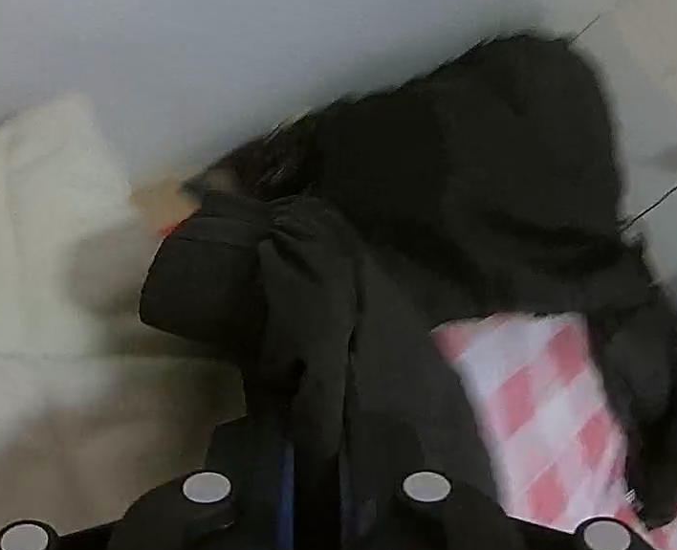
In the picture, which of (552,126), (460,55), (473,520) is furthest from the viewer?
(460,55)

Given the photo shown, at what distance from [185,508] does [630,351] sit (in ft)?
2.313

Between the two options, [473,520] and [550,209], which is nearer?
[473,520]

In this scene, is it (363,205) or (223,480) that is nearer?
(223,480)

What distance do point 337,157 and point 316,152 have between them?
1.9 cm

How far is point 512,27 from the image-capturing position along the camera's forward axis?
2.064ft

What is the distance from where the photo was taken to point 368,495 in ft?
0.268

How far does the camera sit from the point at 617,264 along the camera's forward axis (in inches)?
24.08

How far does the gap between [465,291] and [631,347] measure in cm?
34.6

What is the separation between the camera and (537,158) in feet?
1.629

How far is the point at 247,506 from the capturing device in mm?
78

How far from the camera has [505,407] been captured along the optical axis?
0.519 meters

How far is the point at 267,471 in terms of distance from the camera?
0.283ft

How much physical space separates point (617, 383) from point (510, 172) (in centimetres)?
35.4

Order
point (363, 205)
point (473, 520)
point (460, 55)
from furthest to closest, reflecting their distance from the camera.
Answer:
point (460, 55) → point (363, 205) → point (473, 520)

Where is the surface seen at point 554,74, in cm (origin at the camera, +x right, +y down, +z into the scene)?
(22.4, -20.1, 55.3)

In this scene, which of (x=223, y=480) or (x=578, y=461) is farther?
(x=578, y=461)

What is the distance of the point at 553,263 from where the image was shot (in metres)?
0.506

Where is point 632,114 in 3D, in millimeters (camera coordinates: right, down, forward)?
(499, -259, 879)

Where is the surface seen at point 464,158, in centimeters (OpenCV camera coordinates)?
(9.9, -9.0, 44.9)

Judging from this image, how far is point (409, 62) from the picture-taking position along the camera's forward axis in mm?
547

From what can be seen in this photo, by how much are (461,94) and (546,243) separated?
15.1cm

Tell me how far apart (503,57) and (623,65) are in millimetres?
476
